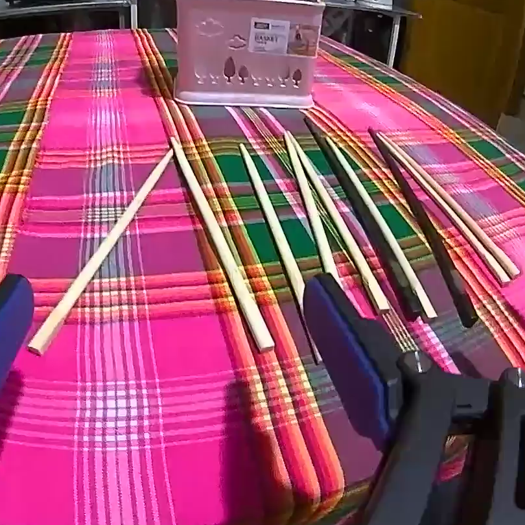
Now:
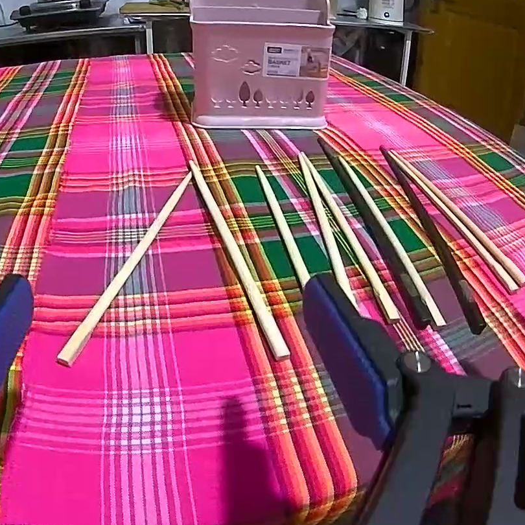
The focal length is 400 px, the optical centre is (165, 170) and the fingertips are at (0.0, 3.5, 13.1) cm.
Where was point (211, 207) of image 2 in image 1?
[193, 186]
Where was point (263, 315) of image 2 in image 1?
[246, 302]
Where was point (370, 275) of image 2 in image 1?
[358, 261]
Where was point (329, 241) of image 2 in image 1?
[316, 225]
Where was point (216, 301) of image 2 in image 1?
[197, 286]
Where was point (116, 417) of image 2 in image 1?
[90, 411]
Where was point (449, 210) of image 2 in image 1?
[439, 196]
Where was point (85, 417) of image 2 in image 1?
[57, 410]
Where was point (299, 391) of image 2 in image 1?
[283, 385]
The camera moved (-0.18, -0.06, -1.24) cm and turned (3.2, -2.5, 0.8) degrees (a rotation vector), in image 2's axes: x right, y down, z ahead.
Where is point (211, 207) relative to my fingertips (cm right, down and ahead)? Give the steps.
Match in image 1: (193, 186)
Lens distortion: small
With the camera's turn undone = (193, 186) rotated by (-3.2, 2.5, -0.8) degrees = (211, 208)
Disparity in y = 208 - 207 = 1 px, too small to triangulate
Depth ≈ 26.8 cm
Right of the camera = (x - centre x) * depth / focal length = (211 - 165) * 26.8 / 400 = 3.1 cm
Down from the camera = (y - centre y) * depth / focal length = (207 - 170) * 26.8 / 400 = 2.5 cm
From the fingertips = (right, down, depth) - fingertips = (3.1, 2.5, 26.8) - (0.0, 3.5, 13.1) = (3.1, -1.0, 13.7) cm
Between the fingers? no
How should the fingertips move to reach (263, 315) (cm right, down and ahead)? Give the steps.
Match in image 1: (246, 302)
Lens distortion: too large to triangulate
Depth ≈ 18.4 cm
Right of the camera ≈ 4.8 cm
Down from the camera ≈ 7.2 cm
From the fingertips = (right, down, depth) - fingertips = (4.8, 7.2, 18.4) - (0.0, 3.5, 13.1) = (4.8, 3.7, 5.3) cm
Between the fingers? no
